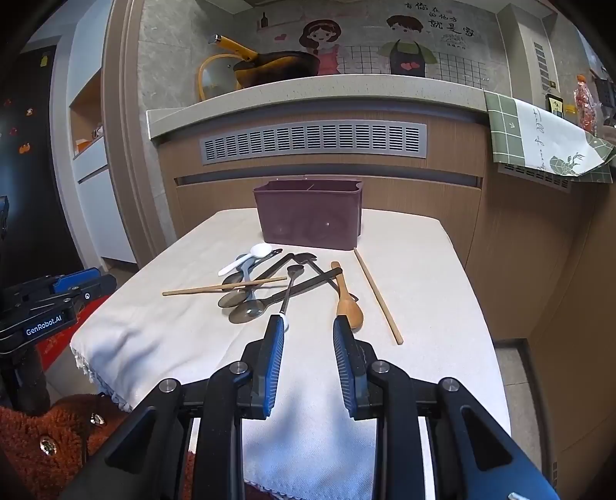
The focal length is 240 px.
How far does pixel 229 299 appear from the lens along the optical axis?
29.4 cm

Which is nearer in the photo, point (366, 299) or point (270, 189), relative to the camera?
point (366, 299)

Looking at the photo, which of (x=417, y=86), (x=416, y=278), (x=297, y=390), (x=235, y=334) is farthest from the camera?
(x=417, y=86)

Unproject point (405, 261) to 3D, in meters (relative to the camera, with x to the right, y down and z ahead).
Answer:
(0.158, 0.002, 0.354)

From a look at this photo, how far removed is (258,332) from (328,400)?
0.113m

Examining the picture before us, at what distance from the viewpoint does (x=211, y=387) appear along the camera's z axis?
66mm

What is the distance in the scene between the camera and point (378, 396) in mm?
67

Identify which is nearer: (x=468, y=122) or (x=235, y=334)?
(x=235, y=334)

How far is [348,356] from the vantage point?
0.086 meters

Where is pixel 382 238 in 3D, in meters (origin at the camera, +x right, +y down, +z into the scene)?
(0.141, -0.041, 0.427)

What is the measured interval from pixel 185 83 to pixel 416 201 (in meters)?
0.908

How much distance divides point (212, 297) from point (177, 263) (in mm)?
155

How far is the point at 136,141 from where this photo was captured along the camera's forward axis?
20.33 inches

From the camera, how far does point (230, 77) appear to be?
783mm

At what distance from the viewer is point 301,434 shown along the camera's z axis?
15.1 centimetres

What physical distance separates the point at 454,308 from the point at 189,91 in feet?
3.437

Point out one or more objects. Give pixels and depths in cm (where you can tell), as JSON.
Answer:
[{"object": "white-tipped spoon", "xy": [294, 270], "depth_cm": 35.2}, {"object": "orange fuzzy rug", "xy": [42, 442]}]

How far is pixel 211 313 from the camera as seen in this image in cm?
28.5
